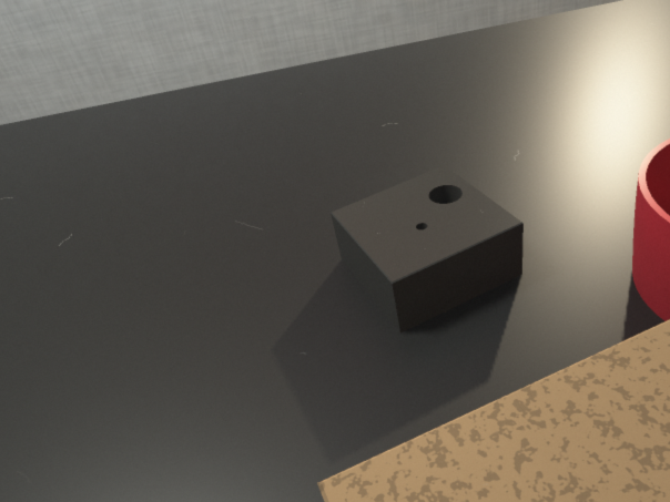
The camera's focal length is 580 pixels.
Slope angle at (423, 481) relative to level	0 deg
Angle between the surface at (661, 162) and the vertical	2 deg
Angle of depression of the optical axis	38 deg
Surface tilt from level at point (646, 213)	88 deg
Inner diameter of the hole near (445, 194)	16 millimeters
